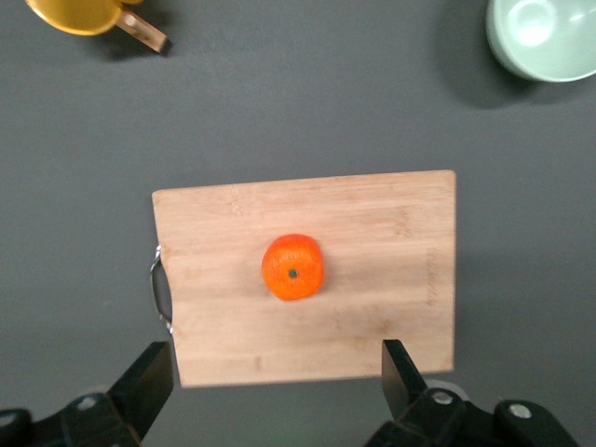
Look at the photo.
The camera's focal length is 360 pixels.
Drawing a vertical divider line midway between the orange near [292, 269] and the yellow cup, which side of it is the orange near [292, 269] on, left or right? right
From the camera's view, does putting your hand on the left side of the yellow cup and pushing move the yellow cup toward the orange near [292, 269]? yes
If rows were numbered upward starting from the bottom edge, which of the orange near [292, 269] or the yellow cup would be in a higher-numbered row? the yellow cup
